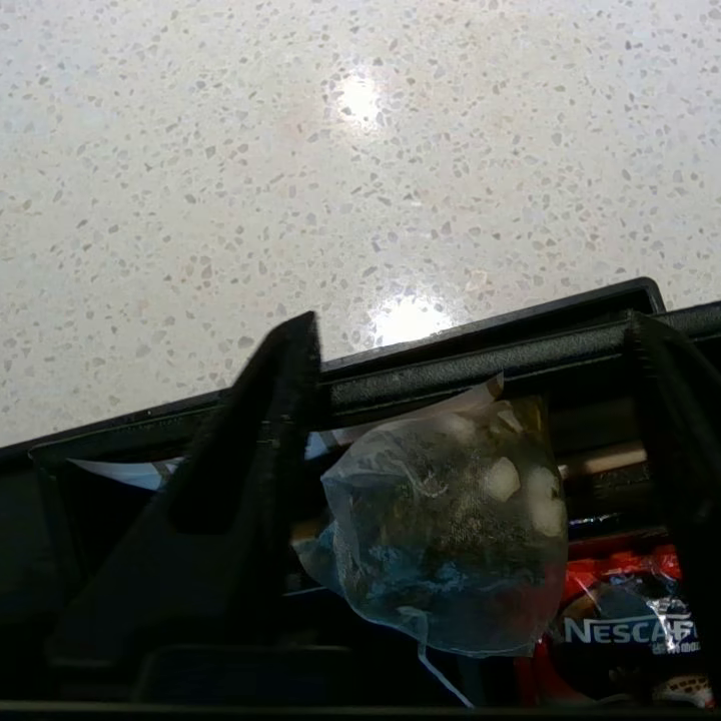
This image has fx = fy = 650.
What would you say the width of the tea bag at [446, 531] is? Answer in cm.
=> About 4.7 cm.
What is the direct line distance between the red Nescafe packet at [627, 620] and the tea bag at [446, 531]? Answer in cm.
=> About 7.0 cm.
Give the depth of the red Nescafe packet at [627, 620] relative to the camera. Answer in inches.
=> About 6.1 in.
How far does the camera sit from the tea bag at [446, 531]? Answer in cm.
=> About 11.4 cm.
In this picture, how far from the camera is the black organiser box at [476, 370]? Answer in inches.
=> About 5.0 in.
